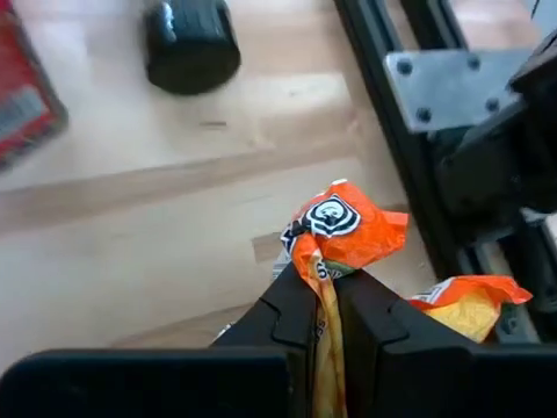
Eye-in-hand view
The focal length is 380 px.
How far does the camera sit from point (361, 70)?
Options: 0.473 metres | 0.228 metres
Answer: 0.228 metres
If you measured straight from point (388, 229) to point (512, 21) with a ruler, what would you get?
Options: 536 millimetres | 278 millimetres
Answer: 278 millimetres
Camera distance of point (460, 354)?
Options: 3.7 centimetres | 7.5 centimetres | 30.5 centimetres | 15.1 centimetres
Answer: 3.7 centimetres
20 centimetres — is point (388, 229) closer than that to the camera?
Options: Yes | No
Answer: Yes
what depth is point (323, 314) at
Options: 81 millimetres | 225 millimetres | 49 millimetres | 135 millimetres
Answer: 81 millimetres
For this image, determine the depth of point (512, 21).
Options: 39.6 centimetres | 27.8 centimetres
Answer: 27.8 centimetres
